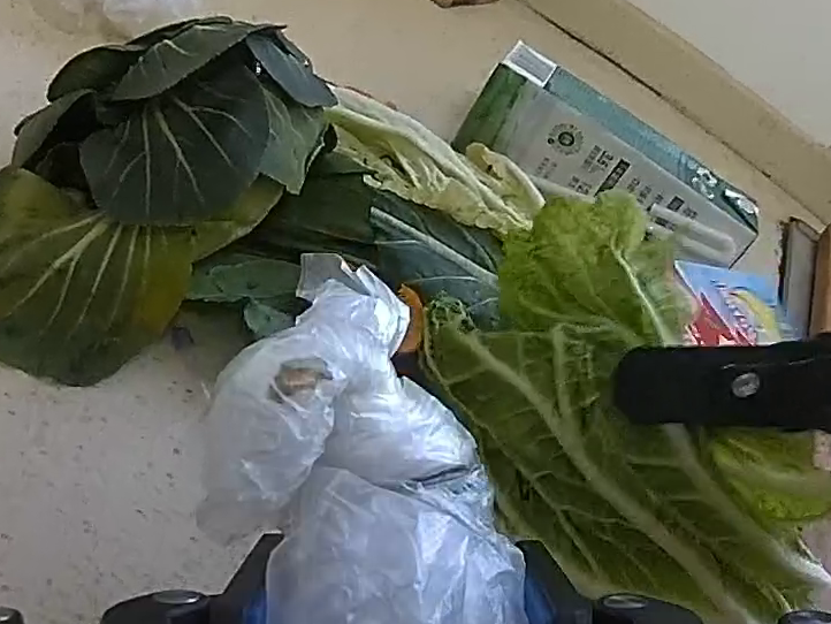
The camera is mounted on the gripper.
Q1. Camera-frame coordinates of the dark green leaf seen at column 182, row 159 (x right, y up, z backward), in inches?
A1. (-2.2, 2.0, -8.4)

